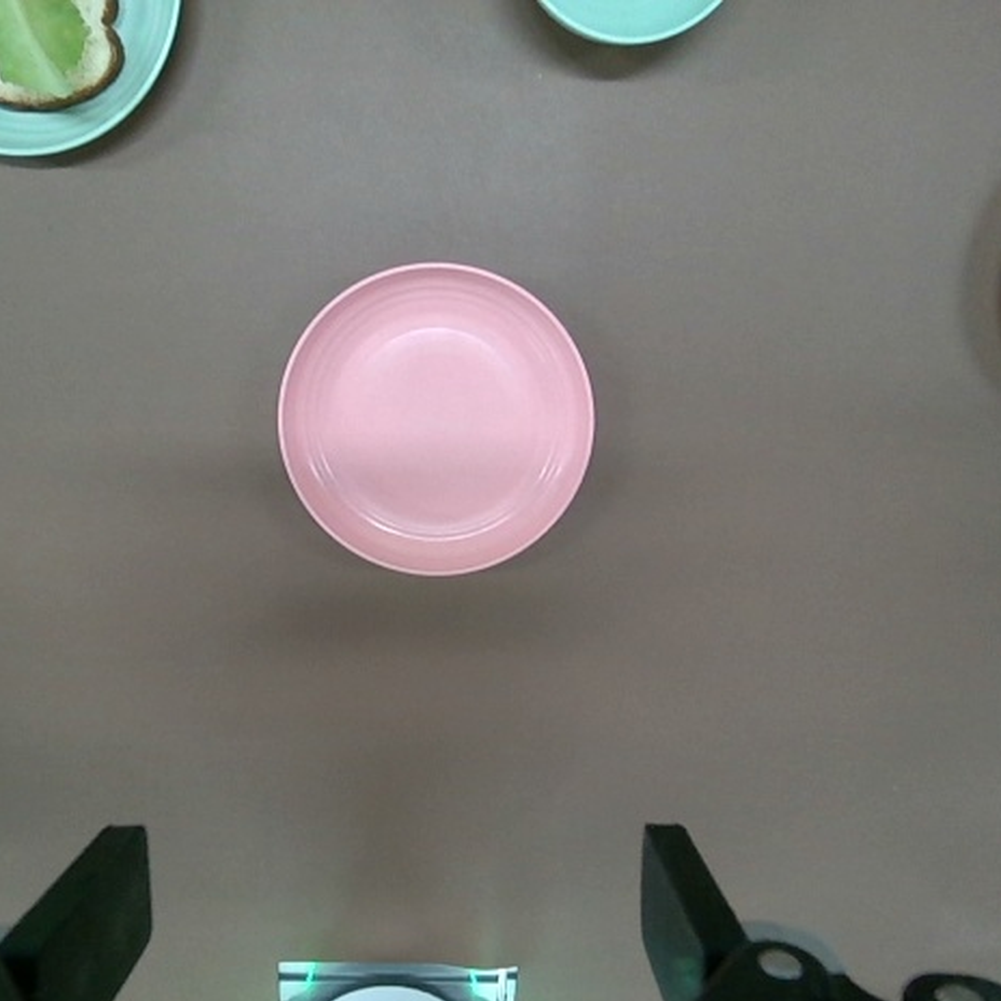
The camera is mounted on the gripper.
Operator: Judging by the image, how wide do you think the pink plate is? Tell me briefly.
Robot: Around 19.8 centimetres across.
